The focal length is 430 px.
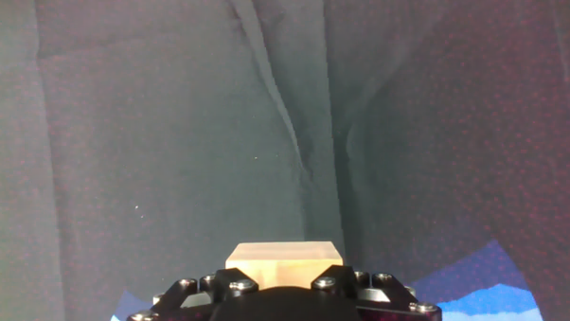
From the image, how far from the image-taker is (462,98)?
1.231 feet

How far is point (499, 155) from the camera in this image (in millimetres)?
372

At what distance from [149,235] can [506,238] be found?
0.984 ft

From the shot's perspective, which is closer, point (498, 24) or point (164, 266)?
point (164, 266)

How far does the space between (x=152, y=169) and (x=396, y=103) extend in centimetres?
21.6

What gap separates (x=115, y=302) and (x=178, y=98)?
0.17m

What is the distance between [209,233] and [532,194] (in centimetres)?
27.9

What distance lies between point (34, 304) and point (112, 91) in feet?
0.59

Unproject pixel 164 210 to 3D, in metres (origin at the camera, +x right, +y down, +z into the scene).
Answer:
(-0.100, 0.041, 0.356)

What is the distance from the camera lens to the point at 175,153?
0.36 metres

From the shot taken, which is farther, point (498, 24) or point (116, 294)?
point (498, 24)

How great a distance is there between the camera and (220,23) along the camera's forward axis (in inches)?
14.72

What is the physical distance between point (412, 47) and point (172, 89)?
0.699ft

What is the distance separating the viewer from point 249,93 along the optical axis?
0.37 metres

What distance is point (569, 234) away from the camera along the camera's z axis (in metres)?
0.37

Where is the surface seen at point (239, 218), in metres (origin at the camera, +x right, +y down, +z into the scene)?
(-0.038, 0.048, 0.358)

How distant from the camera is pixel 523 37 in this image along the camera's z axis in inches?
15.08

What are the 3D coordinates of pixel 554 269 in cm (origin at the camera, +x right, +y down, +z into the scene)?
(23.0, 9.3, 36.4)

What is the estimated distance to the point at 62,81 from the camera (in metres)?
0.36

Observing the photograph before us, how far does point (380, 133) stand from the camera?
0.37m
